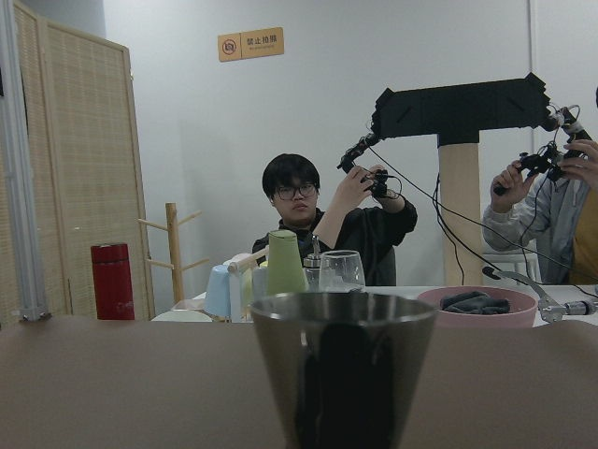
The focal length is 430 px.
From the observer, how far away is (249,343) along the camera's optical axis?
58.7 cm

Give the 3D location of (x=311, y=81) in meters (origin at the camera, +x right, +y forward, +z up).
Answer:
(0.068, 2.471, 0.824)

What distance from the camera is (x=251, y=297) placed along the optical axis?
2.742ft

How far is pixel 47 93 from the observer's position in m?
1.47

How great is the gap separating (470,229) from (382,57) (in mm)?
1562

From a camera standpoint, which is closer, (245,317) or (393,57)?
(245,317)

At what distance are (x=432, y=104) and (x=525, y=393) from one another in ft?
2.87

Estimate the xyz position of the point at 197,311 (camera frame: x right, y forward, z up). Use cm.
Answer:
(-21.4, 91.2, -17.6)

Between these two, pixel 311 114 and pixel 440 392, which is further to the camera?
pixel 311 114

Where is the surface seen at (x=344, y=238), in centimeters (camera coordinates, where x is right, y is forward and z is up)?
(14.8, 144.4, -3.7)

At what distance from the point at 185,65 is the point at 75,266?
151.7cm

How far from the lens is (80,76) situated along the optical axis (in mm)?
1620

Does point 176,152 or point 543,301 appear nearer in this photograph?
point 543,301

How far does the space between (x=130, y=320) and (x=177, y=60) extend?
2.27m

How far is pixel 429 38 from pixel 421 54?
0.291 feet

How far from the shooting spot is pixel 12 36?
69.9 cm

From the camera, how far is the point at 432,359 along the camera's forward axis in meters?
0.50

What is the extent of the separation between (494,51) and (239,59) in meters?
1.40

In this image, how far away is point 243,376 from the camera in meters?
0.48

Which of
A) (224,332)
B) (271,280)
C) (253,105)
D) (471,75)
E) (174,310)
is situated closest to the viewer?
(224,332)

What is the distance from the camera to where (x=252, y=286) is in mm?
814

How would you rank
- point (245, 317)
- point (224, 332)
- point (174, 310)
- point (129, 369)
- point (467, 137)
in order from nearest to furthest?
point (129, 369)
point (224, 332)
point (245, 317)
point (174, 310)
point (467, 137)

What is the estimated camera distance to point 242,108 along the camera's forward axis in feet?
8.41
